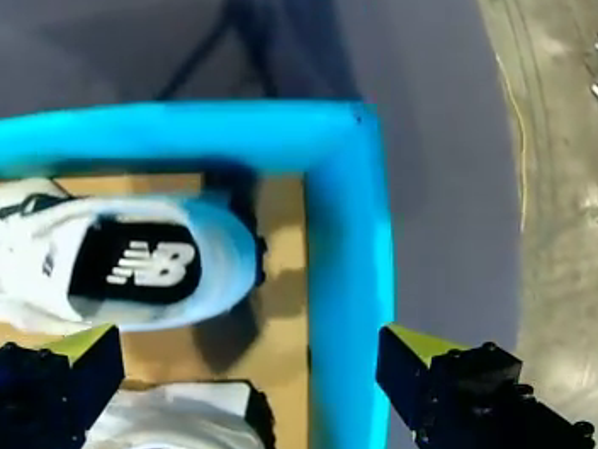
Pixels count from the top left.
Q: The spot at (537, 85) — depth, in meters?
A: 1.294 meters.
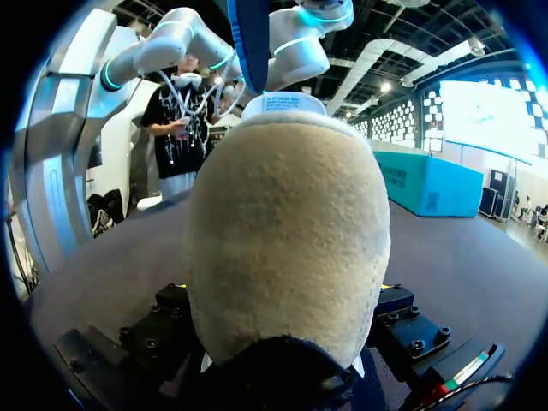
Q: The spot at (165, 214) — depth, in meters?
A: 0.311 meters.
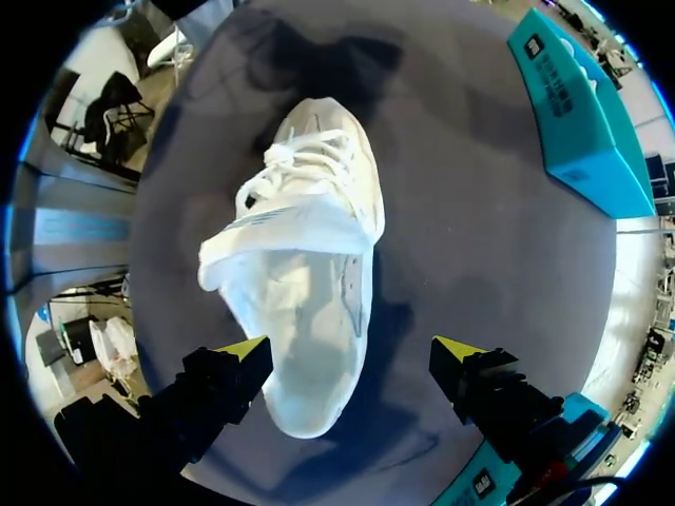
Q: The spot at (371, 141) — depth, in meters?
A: 0.222 meters.
